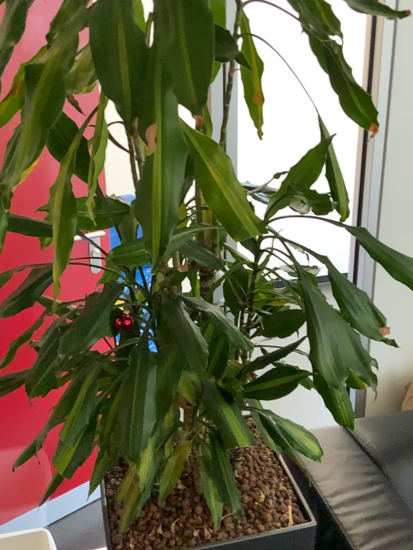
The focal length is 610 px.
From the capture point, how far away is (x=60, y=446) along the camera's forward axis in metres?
1.03

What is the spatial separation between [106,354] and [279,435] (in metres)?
0.33

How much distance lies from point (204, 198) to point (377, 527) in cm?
84

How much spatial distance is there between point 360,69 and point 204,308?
1078mm

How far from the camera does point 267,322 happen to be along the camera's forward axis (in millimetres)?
1223

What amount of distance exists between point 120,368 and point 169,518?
0.34 meters

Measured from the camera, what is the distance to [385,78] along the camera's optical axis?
1.65 meters

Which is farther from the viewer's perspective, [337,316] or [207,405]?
[207,405]

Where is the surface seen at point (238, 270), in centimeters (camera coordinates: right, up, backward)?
(6, 1, -117)

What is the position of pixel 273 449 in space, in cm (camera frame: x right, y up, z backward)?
(12, -30, -107)

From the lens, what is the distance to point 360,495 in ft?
4.47

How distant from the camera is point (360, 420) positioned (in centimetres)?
169

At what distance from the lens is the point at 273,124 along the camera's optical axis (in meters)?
3.97

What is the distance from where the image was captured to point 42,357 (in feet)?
3.14

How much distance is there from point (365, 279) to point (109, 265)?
113 cm

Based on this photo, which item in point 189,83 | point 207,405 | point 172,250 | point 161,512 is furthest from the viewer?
point 161,512

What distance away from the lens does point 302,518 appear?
1.26m

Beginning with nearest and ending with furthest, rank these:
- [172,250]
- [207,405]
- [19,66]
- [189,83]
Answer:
[189,83] < [19,66] < [172,250] < [207,405]

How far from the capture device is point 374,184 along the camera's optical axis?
1.77 metres

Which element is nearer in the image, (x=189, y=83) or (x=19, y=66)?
(x=189, y=83)

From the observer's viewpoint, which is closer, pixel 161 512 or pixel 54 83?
pixel 54 83

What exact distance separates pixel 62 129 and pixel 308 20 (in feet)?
1.32

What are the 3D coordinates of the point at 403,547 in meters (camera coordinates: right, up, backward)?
(0.40, -0.55, -1.25)
